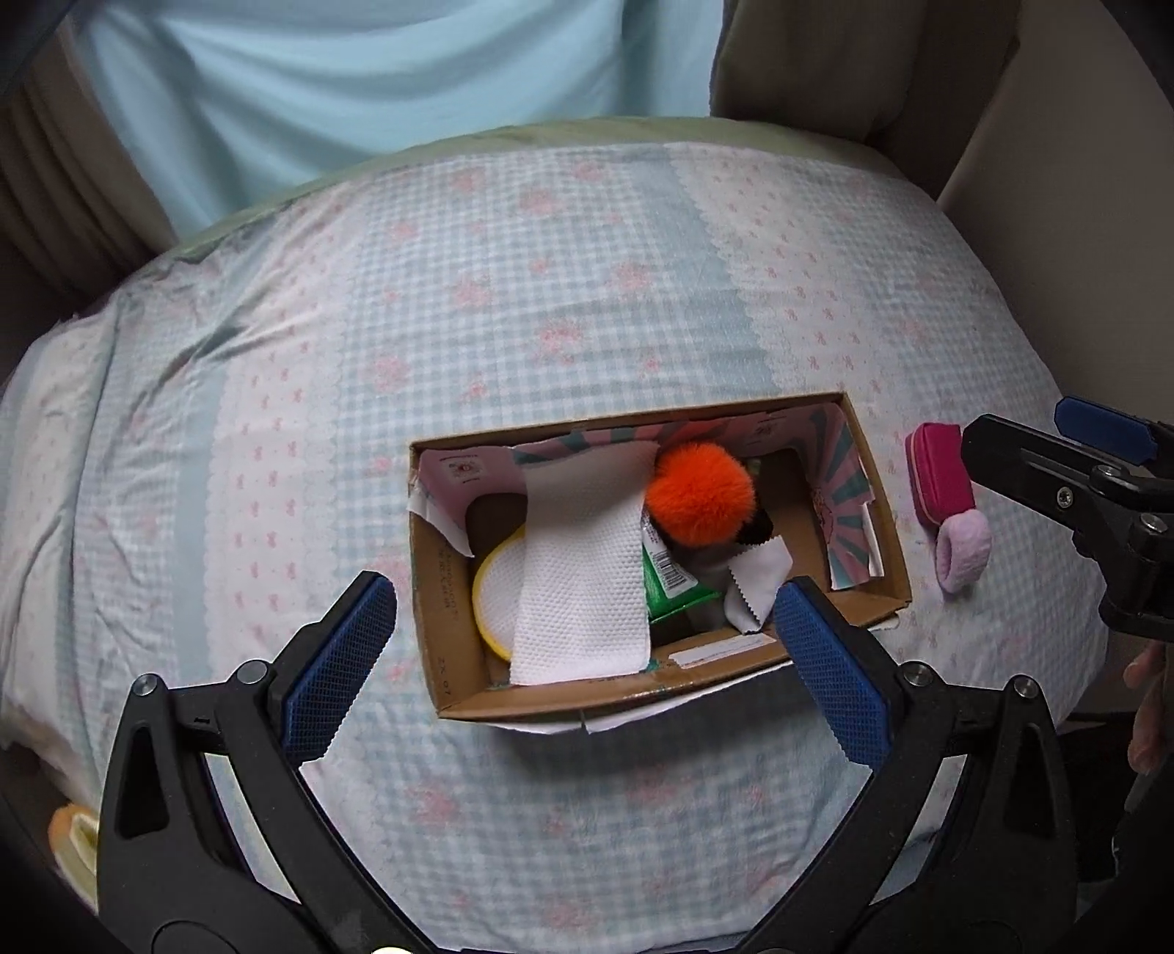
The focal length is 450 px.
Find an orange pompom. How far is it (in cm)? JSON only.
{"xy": [698, 498], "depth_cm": 28.1}
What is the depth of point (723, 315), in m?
0.441
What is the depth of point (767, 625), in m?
0.287
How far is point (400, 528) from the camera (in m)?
0.355
